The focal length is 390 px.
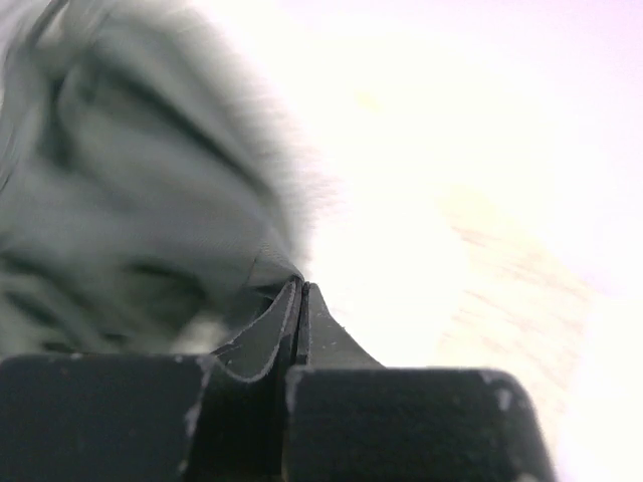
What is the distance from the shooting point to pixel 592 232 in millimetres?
547

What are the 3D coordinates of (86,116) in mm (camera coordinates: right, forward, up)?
(-152, 254, 83)

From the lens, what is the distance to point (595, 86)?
0.306 metres

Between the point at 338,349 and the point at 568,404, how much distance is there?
90.2 cm

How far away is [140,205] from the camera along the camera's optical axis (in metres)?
0.265

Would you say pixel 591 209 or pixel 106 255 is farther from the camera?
pixel 591 209

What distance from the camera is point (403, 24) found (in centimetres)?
31.9

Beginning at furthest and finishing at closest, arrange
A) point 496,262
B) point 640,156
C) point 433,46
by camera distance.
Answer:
point 496,262, point 640,156, point 433,46

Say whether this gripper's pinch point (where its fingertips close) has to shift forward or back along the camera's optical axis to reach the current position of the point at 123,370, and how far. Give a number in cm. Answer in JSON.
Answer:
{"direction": "back", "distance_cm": 11.6}

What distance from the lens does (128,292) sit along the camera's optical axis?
0.265 meters

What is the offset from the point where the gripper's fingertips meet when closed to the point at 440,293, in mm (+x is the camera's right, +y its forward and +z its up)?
(161, 355, -47)

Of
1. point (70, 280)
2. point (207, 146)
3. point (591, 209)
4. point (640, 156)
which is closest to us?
point (70, 280)

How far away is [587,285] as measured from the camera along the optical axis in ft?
2.518

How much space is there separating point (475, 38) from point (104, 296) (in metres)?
0.334

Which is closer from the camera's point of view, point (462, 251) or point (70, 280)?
point (70, 280)

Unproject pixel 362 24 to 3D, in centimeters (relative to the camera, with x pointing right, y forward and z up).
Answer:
(3.6, 33.5, 18.8)

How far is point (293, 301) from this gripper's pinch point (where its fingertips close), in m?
0.028

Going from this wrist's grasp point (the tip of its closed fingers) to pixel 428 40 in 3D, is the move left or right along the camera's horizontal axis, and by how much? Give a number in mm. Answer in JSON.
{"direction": "right", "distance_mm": 96}

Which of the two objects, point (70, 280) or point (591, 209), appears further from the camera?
point (591, 209)

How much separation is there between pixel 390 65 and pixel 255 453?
380mm

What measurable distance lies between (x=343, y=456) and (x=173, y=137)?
28.2 centimetres

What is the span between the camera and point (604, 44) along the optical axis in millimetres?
270

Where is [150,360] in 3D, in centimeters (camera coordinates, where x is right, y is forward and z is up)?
(-1.5, 3.3, -1.0)

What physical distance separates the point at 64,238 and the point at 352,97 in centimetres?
28.0

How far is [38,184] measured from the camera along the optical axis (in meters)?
0.244

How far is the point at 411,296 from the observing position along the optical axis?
1.552 feet

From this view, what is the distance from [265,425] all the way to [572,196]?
20.83 inches
